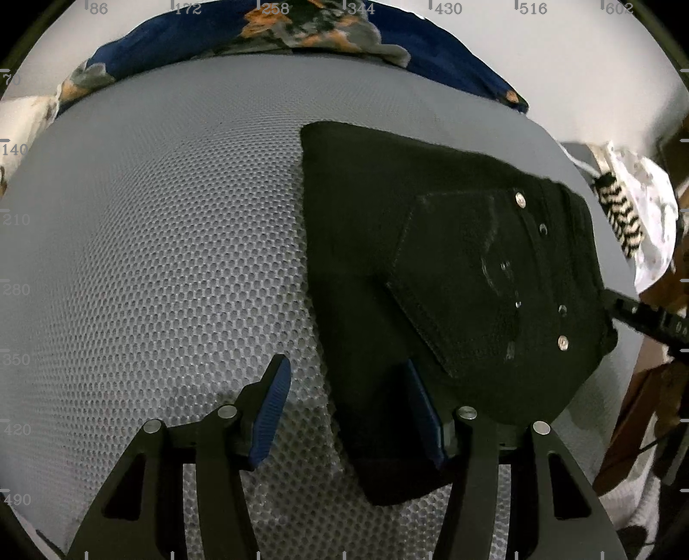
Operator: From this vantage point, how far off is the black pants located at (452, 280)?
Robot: about 0.136 m
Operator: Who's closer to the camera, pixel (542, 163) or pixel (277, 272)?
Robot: pixel (277, 272)
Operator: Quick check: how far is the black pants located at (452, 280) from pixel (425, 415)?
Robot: about 0.079 m
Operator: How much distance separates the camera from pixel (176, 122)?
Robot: about 0.184 m
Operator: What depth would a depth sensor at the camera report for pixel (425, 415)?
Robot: about 0.081 m
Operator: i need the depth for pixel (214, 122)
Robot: about 0.191 m
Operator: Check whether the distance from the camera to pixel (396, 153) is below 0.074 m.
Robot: no
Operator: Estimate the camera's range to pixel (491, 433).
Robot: about 0.062 m
